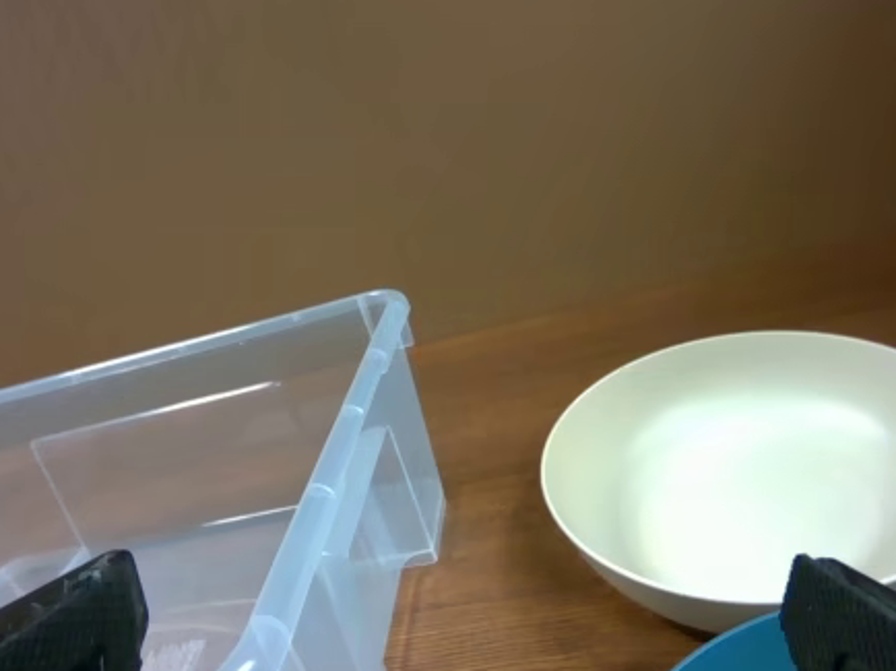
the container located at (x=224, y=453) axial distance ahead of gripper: 29.4 centimeters
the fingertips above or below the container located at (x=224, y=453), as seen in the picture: below
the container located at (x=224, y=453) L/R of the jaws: left
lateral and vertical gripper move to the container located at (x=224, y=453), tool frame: left: 17.0 centimeters; down: 17.7 centimeters
